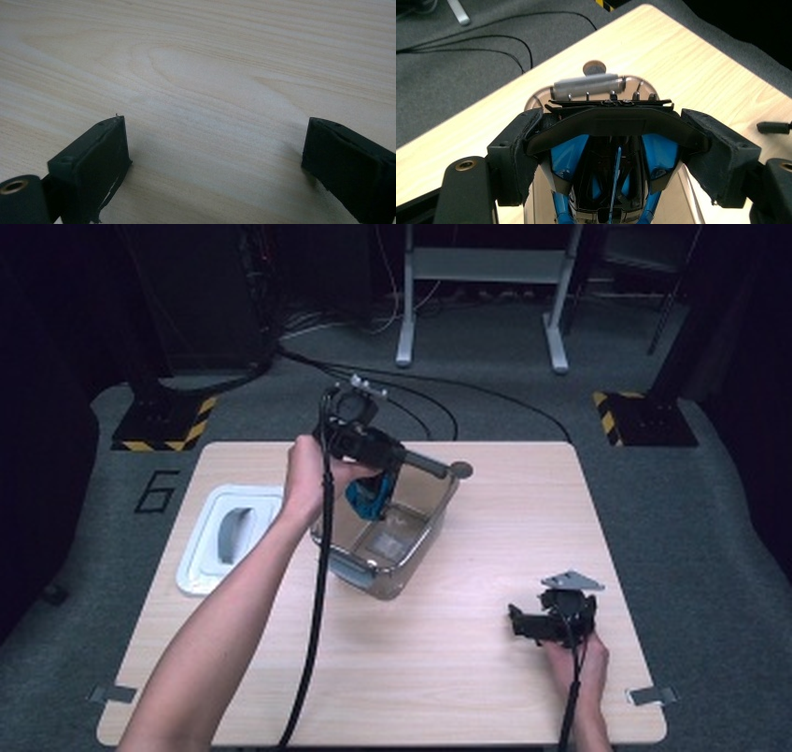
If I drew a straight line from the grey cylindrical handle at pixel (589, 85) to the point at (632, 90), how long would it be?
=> about 61 millimeters
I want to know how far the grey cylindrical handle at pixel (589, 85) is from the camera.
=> about 261 millimeters
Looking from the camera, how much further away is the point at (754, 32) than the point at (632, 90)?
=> about 750 millimeters
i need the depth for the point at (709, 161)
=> about 77 millimeters
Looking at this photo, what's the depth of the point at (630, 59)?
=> about 445 millimeters
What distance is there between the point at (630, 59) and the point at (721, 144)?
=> about 397 millimeters
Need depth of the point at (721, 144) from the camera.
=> about 71 millimeters
